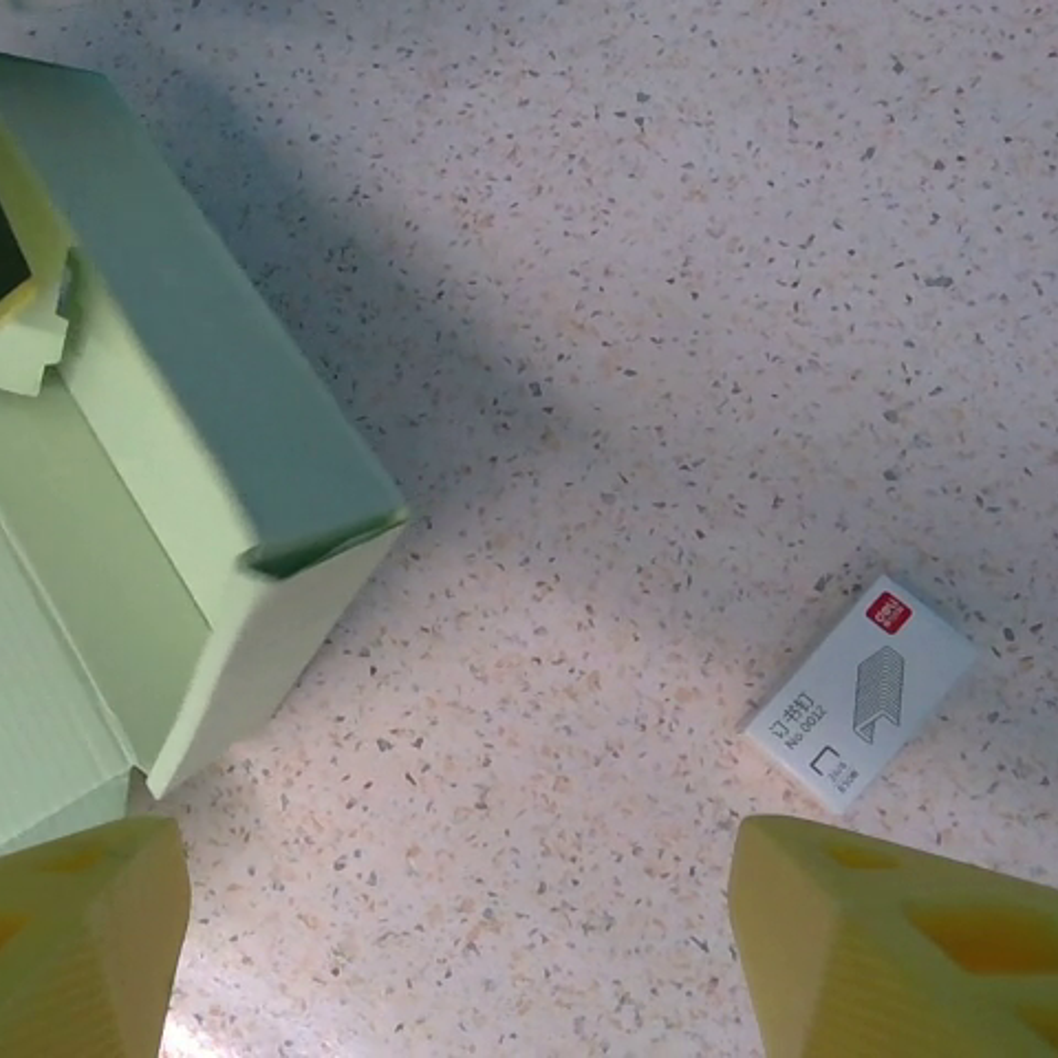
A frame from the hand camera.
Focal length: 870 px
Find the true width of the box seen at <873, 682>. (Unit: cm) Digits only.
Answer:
3.0
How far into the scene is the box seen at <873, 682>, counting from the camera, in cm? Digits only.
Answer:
21.2
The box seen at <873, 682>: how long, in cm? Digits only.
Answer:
5.4
